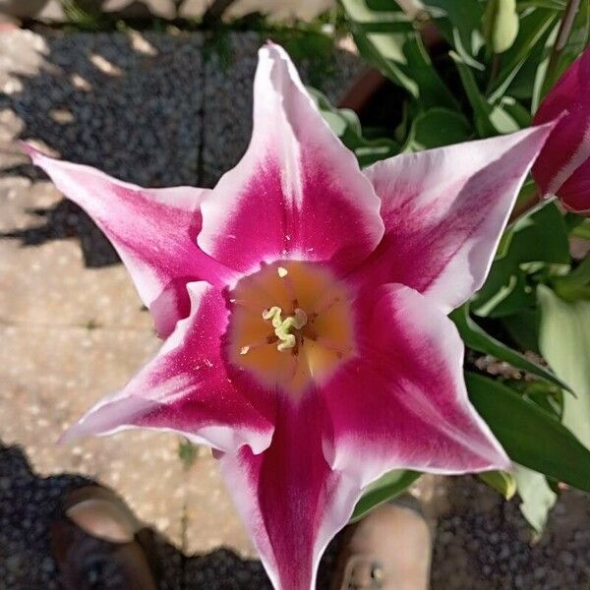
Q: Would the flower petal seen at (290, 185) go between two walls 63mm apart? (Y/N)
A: Y
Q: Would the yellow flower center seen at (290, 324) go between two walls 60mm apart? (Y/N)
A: Y
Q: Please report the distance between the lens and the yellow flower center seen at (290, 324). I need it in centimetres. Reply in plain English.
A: The yellow flower center seen at (290, 324) is at a depth of 33.2cm.
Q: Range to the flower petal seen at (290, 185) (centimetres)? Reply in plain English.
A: Measured from the camera, the flower petal seen at (290, 185) is 29.9cm away.
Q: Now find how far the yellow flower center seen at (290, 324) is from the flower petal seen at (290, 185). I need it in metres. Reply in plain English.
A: The Euclidean distance from the flower petal seen at (290, 185) to the yellow flower center seen at (290, 324) measures 0.047m.
